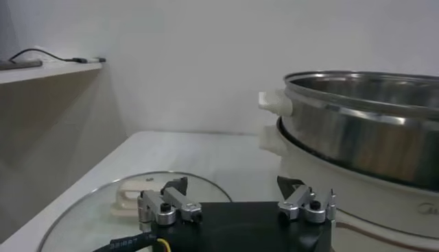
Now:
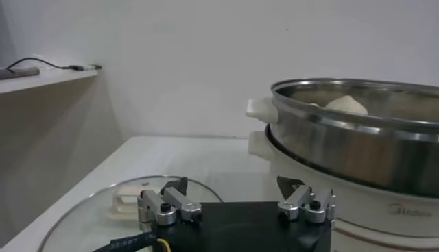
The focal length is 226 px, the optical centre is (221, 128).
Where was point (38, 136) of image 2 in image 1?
[41, 131]
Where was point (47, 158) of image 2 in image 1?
[50, 153]
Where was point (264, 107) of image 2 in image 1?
[277, 99]
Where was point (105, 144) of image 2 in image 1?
[109, 140]
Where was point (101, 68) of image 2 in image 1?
[105, 61]
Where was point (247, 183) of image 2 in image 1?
[255, 180]
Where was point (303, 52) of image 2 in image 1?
[314, 45]
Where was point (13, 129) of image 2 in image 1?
[16, 123]
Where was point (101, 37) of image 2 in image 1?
[106, 29]
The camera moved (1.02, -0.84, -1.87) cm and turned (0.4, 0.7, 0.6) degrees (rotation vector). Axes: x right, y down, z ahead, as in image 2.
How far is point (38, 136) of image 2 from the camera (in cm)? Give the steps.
Same point in image 1: (41, 131)
Lens distortion: small
Without the rotation = (41, 131) rotated by (-0.4, -0.7, -0.6) degrees = (36, 135)
Parallax in x = 36 − 38 = -2 px, too small to triangulate
Depth by eye ≈ 76.6 cm
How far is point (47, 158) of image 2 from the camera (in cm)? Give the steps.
Same point in image 1: (50, 153)
Lens distortion: small
Without the rotation = (50, 153) rotated by (-0.4, -0.7, -0.6) degrees = (46, 157)
Parallax in x = 46 − 47 = -1 px, too small to triangulate
Depth by eye ≈ 79.5 cm
